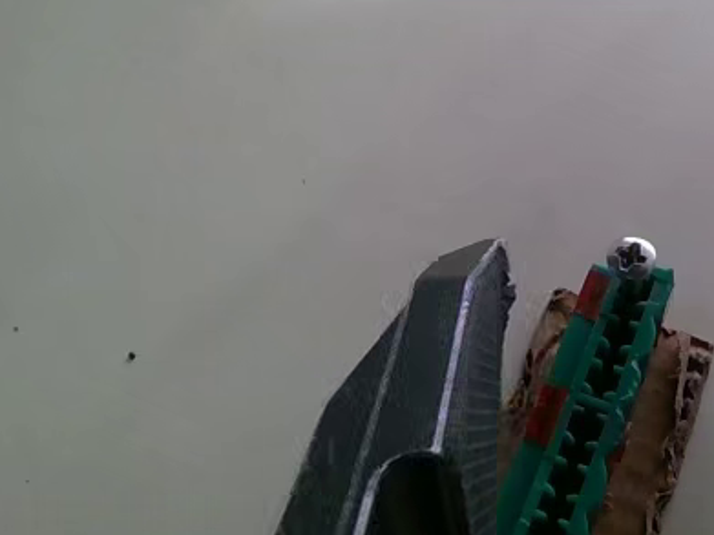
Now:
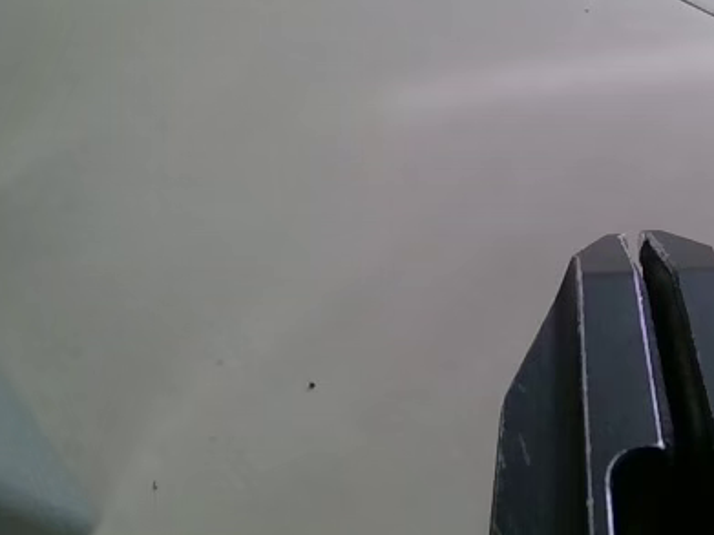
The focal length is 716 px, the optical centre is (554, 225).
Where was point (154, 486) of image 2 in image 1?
out of view
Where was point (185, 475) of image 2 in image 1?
out of view
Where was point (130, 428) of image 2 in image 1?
out of view
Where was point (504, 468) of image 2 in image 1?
on the gripper
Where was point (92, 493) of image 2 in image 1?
out of view
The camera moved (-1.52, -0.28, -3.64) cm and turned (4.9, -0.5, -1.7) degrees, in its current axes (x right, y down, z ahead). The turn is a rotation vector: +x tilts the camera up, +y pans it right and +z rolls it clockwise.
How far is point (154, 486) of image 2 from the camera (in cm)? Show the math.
Same point in image 1: out of view, so can't triangulate
Depth by eye ~ 13.9 cm
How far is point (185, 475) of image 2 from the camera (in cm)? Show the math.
Same point in image 1: out of view, so can't triangulate
Depth by eye ~ 14.0 cm
